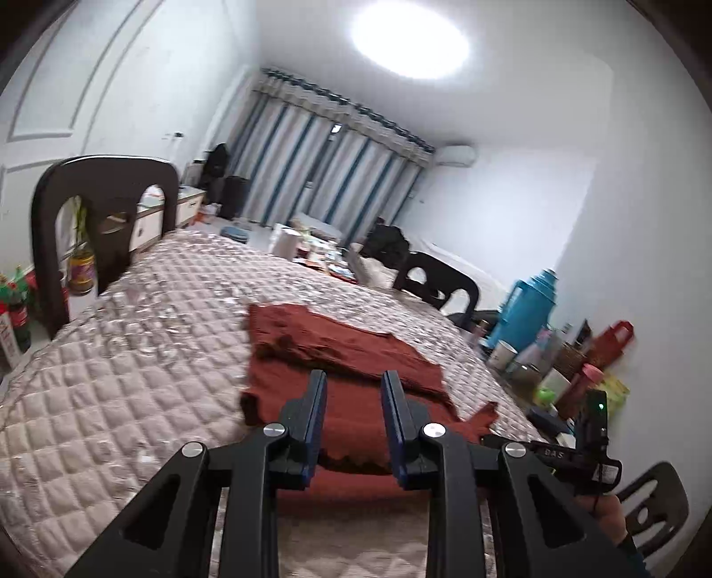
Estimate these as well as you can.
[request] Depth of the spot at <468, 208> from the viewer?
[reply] 3.1 m
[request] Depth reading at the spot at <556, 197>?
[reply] 1.9 m
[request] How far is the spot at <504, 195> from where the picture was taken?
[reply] 2.6 m
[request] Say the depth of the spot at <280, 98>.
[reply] 3.3 m
